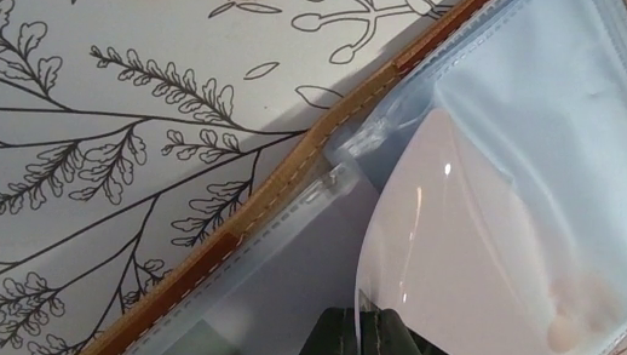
Seen from the camera, point 294,349 lies at a depth of 0.113m.
Judging by eye, point 99,27 is 0.086m from the camera.
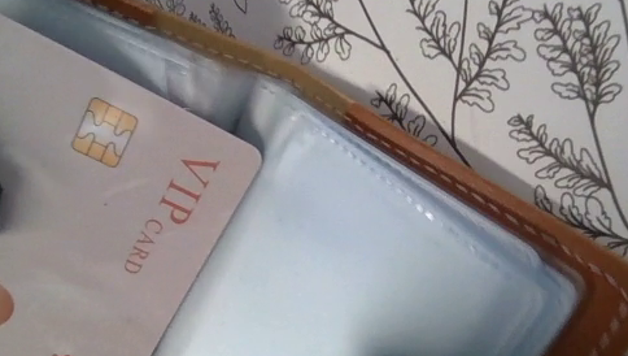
Seen from the camera, point 160,79 lies at a depth of 0.102m.
Judging by eye, point 388,63 is 0.099m from the camera.
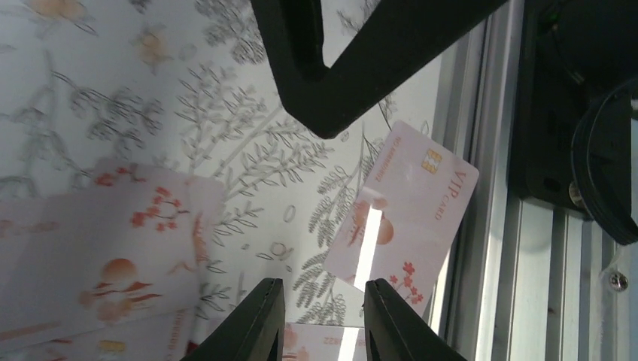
Seen from the camera, point 439,247 lies at a depth of 0.161m.
Judging by eye, point 335,285 is 0.146m from the camera.
